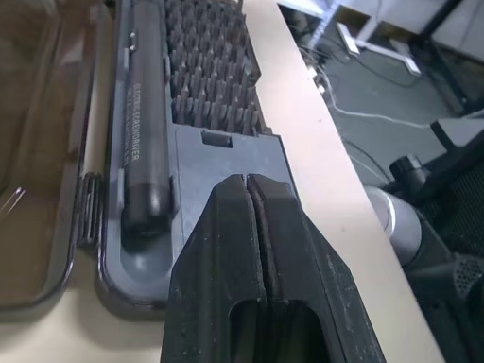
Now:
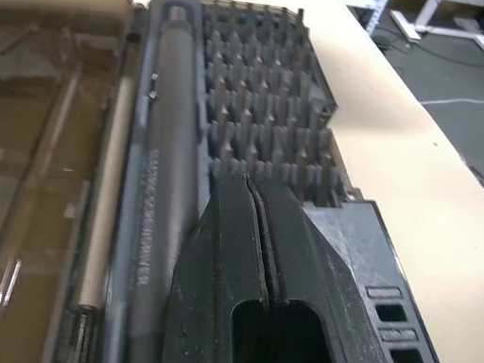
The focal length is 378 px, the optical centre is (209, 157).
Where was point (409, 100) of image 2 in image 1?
[311, 88]
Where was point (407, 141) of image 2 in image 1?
[302, 116]
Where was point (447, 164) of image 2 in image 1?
[327, 136]
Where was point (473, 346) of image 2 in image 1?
hidden
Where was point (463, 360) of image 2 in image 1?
hidden
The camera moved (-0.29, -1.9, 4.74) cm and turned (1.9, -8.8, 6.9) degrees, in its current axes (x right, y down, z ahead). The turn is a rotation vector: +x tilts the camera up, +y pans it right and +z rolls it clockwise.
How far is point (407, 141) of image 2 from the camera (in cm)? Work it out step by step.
Same point in image 1: (302, 116)
Lens distortion: small
With the camera's turn undone = (302, 116) rotated by (-1.9, 8.8, -6.9) degrees = (361, 112)
Disparity in x = 361 - 407 = -46 px
Pixels from centre = 361 - 209 = 152 px
Depth = (focal length * move right - pixels from centre * move ahead) / disparity = (378 * (-0.29) - 152 * 4.74) / (-46) = (-109.62 - 720.48) / (-46) = -830.1 / (-46) = 18.0 cm
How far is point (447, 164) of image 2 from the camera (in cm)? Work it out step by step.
Same point in image 1: (327, 136)
Lens distortion: small
With the camera's turn undone = (327, 136) rotated by (-1.9, 8.8, -6.9) degrees = (391, 129)
Disparity in x = 391 - 447 = -56 px
Pixels from centre = 391 - 209 = 182 px
Depth = (focal length * move right - pixels from centre * move ahead) / disparity = (378 * (-0.29) - 182 * 4.74) / (-56) = (-109.62 - 862.68) / (-56) = -972.3 / (-56) = 17.4 cm
